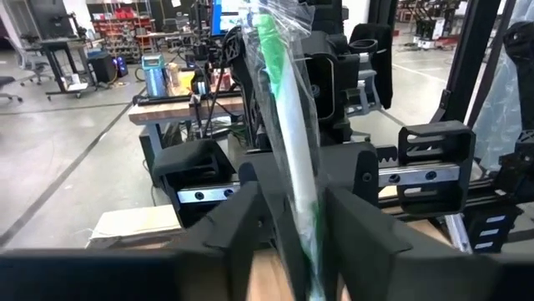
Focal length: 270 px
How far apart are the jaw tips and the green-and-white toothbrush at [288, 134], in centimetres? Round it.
3 cm
